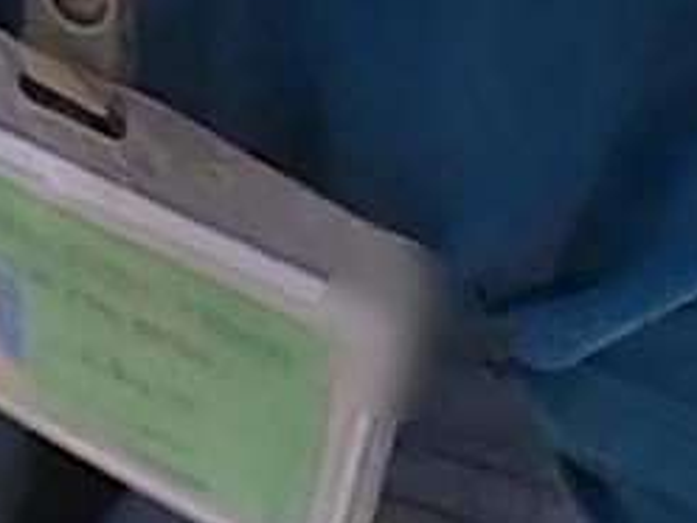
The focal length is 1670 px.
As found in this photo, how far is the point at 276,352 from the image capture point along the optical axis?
221 mm

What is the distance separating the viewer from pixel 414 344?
0.21m

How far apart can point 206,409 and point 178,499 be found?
24 millimetres

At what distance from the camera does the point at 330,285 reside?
20.7 centimetres

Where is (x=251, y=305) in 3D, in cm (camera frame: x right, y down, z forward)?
(-1.3, 0.6, 21.6)

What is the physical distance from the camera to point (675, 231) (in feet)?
0.56

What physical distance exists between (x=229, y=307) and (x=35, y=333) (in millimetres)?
41

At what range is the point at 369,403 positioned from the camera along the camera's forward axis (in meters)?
0.22

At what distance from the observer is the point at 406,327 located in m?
0.20

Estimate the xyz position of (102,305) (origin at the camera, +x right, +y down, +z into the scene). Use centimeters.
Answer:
(-3.5, 0.6, 23.4)

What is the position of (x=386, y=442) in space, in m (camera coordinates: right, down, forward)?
(0.005, 0.024, 0.222)

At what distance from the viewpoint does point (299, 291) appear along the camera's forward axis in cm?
21.1

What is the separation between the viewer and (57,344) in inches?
9.67

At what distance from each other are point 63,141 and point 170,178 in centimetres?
1.5

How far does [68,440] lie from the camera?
26.0cm
